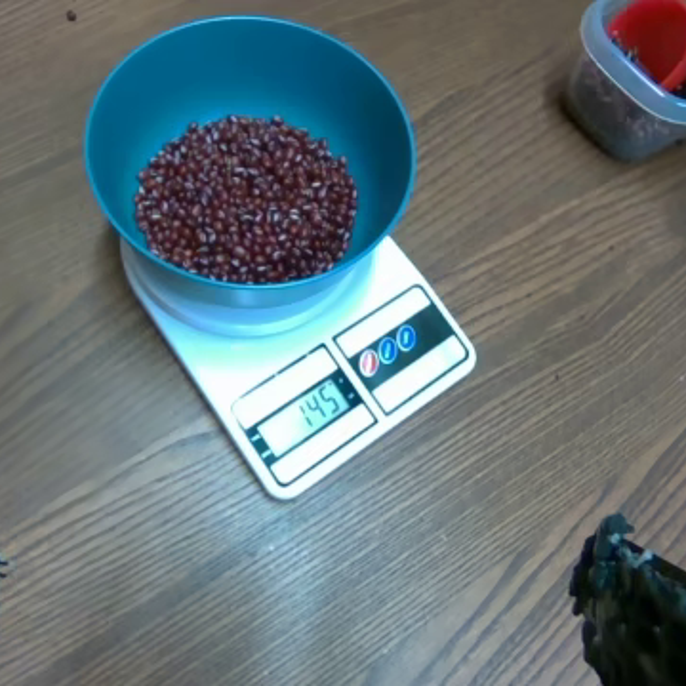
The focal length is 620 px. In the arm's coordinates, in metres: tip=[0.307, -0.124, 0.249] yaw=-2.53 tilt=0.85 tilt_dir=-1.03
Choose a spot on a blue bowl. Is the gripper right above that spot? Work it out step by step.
Blue bowl: pixel (229, 65)
Spot straight below the gripper: (247, 591)
Gap right in the image ≈ -0.023 m
Gap up in the image ≈ 0.280 m
Image right, in the arm's axes = (cos(yaw), sin(yaw)) = (cos(-2.53), sin(-2.53)) = (-0.819, -0.574)
Image up, in the arm's axes = (-sin(yaw), cos(yaw)) = (0.574, -0.819)
Move = gap right × image right + gap up × image up = -0.023 × (-0.819, -0.574) + 0.280 × (0.574, -0.819) = (0.180, -0.216) m
New position = tip + move = (0.307, -0.124) + (0.180, -0.216) = (0.487, -0.340) m
Distance to move = √(0.180² + (-0.216)²) = 0.281 m
Lined up (within 0.02 m)? 0.281 ≥ 0.02, so no
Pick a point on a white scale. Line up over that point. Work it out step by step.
White scale: pixel (315, 370)
Spot straight below the gripper: (247, 591)
Gap right in the image ≈ 0.034 m
Gap up in the image ≈ 0.118 m
Image right, in the arm's axes = (cos(yaw), sin(yaw)) = (cos(-2.53), sin(-2.53)) = (-0.819, -0.574)
Image up, in the arm's axes = (-sin(yaw), cos(yaw)) = (0.574, -0.819)
Move = gap right × image right + gap up × image up = 0.034 × (-0.819, -0.574) + 0.118 × (0.574, -0.819) = (0.040, -0.116) m
New position = tip + move = (0.307, -0.124) + (0.040, -0.116) = (0.347, -0.240) m
Distance to move = √(0.040² + (-0.116)²) = 0.123 m
Lined up before moving (within 0.02 m)? 0.123 ≥ 0.02, so no
